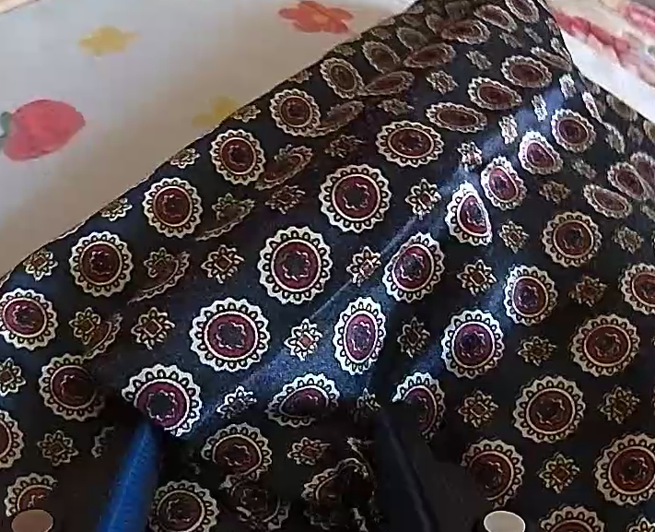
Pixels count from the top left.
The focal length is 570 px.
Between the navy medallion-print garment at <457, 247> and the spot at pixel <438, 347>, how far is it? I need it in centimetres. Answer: It comes to 3.0 centimeters.
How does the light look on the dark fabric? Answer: Light reflects off the fabric's folds, giving it a bluish sheen in places.
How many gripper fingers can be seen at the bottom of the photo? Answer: Two
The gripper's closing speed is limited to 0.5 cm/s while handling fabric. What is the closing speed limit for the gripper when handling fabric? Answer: 0.5 cm/s
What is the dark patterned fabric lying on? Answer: A pale surface with a fruit and flower print
